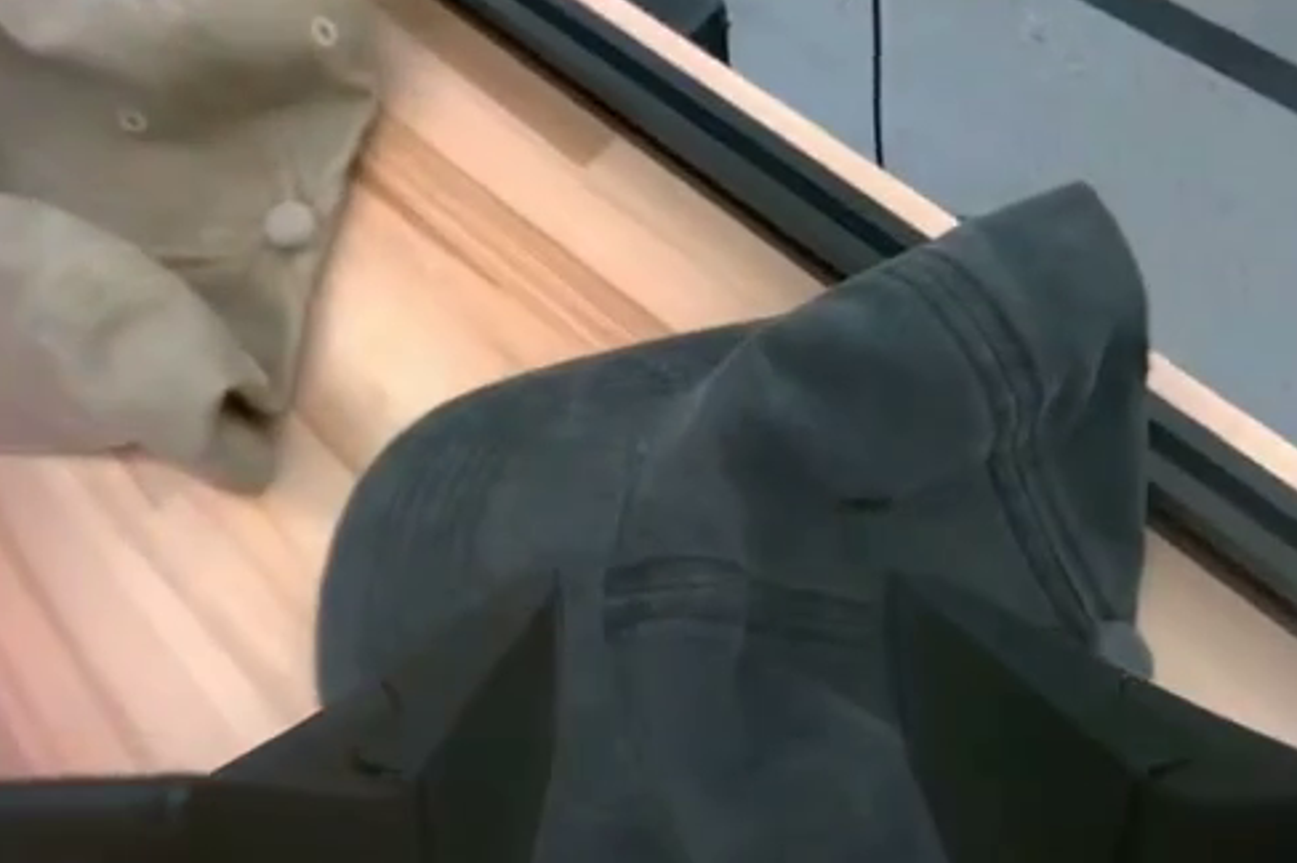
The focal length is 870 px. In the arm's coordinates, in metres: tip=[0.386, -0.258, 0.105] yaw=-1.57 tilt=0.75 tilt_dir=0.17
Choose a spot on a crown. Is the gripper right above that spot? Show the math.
Crown: at (725, 669)
Spot straight below the gripper: (756, 672)
Gap right in the picture ≈ -0.006 m
Gap up in the picture ≈ 0.001 m
Picture right, in the arm's axes = (cos(yaw), sin(yaw)) = (cos(-1.57), sin(-1.57)) = (0.001, -1.000)
Picture up, in the arm's axes = (-sin(yaw), cos(yaw)) = (1.000, 0.001)
Move = gap right × picture right + gap up × picture up = -0.006 × (0.001, -1.000) + 0.001 × (1.000, 0.001) = (0.001, 0.006) m
Target = tip + move = (0.386, -0.258) + (0.001, 0.006) = (0.387, -0.252) m
Length of the move = √(0.001² + 0.006²) = 0.006 m
Lined up (within 0.02 m)? 0.006 < 0.02, so yes
